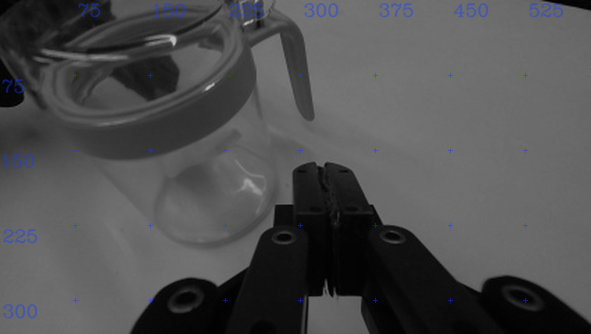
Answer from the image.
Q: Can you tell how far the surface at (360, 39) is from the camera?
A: About 0.276 m from the camera.
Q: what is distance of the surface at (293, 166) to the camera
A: Roughly 0.191 m from the viewpoint.
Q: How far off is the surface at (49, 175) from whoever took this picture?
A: I'd estimate 0.203 m.
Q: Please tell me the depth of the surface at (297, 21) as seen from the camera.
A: About 0.307 m from the camera.
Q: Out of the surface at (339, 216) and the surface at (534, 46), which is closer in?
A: The surface at (339, 216), I think.
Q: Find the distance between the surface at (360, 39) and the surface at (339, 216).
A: It's about 0.242 m.
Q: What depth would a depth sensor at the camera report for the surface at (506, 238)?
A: The camera is 0.151 m from the surface at (506, 238).
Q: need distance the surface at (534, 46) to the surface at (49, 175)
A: Roughly 0.382 m in a straight line.
